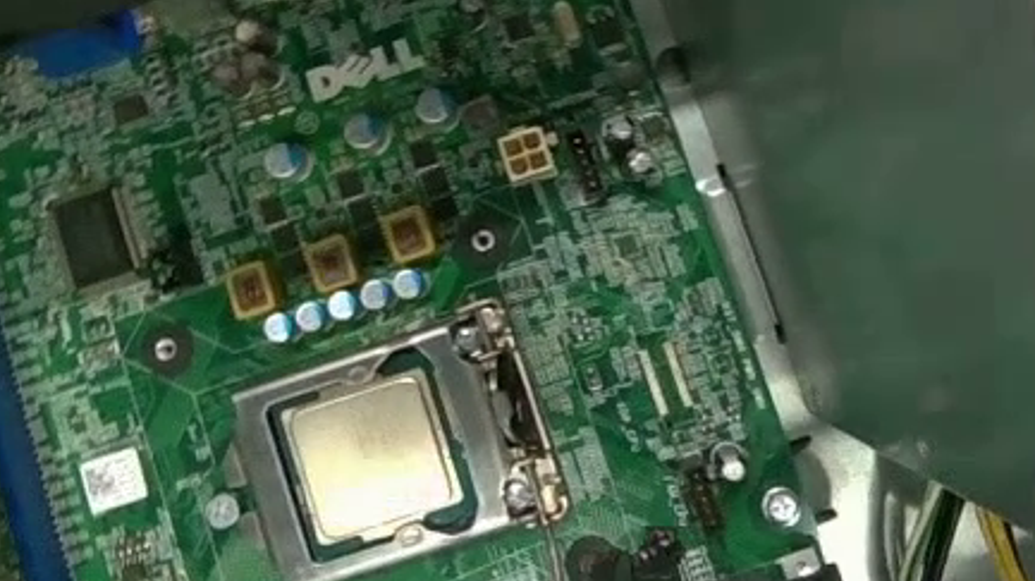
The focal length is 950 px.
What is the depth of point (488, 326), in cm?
20.8
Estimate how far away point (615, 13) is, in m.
0.220
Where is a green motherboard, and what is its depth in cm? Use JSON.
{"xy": [343, 295], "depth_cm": 20.5}
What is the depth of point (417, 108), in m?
0.209
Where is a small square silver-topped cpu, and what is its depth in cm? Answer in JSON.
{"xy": [369, 450], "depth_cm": 20.3}
